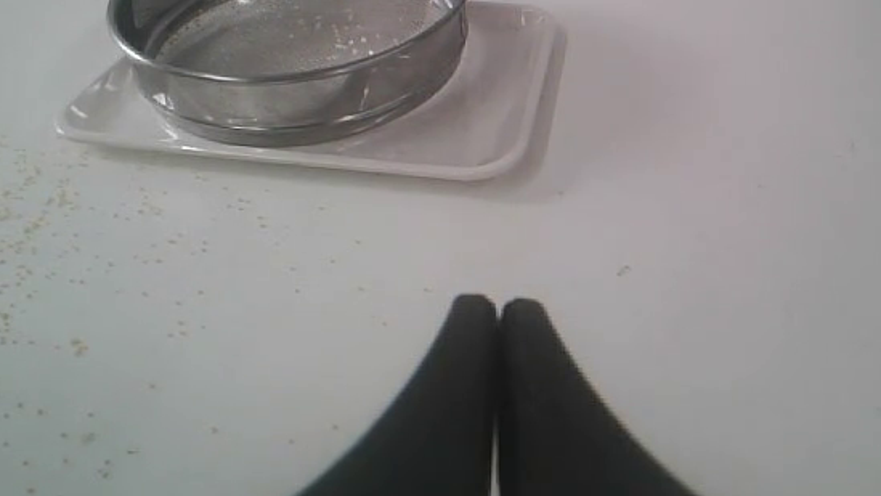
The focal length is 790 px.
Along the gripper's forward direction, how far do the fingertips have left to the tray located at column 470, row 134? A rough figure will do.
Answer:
Still 13 in.
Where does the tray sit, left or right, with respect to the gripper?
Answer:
Left for the tray.
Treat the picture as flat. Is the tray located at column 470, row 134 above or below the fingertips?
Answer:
In the picture, the tray located at column 470, row 134 is above the fingertips.
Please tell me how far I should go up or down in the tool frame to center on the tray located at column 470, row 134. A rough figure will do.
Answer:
It's 3 in down.
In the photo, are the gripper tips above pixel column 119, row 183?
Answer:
No.
